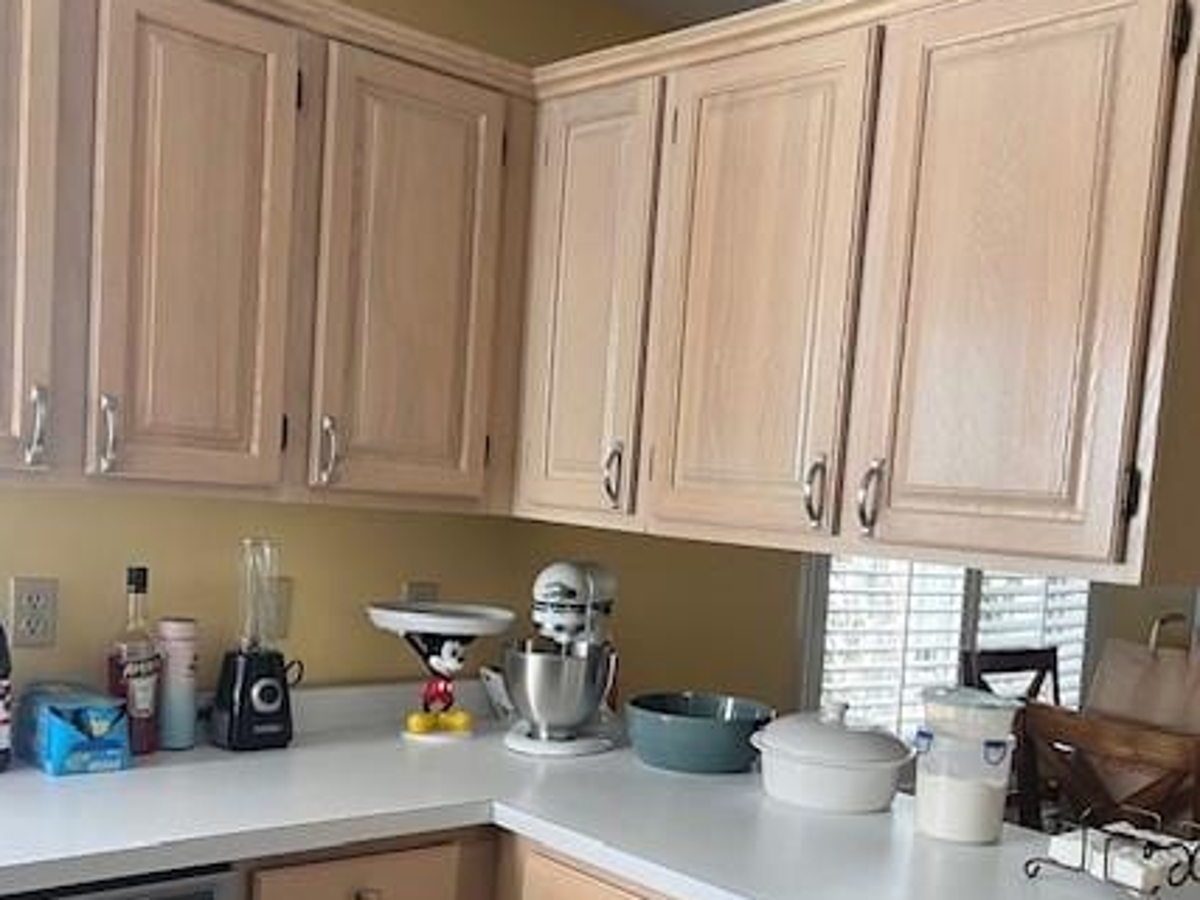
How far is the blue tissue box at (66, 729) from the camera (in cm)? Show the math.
Edges: (14, 729), (129, 729)
Physical size ≈ 18.2 cm
Size in the image = 129 − 14 = 115 px
Focal length ≈ 1350 px
Depth = focal length × physical size ÷ size in the image = 1350 × 18.2 ÷ 115 = 213.7 cm
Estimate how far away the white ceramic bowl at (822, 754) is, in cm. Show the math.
Edges: (758, 758), (911, 758)
Physical size ≈ 25.1 cm
Size in the image = 911 − 758 = 153 px
Depth = focal length × physical size ÷ size in the image = 1350 × 25.1 ÷ 153 = 221.5 cm
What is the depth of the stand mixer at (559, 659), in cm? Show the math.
Edges: (576, 561), (548, 756)
Physical size ≈ 36.6 cm
Size in the image = √((576 − 548)² + (756 − 561)²) = 197 px
Depth = focal length × physical size ÷ size in the image = 1350 × 36.6 ÷ 197 = 250.8 cm
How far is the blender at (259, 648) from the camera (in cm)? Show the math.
Edges: (267, 539), (251, 752)
Physical size ≈ 37.5 cm
Size in the image = √((267 − 251)² + (752 − 539)²) = 214 px
Depth = focal length × physical size ÷ size in the image = 1350 × 37.5 ÷ 214 = 236.6 cm
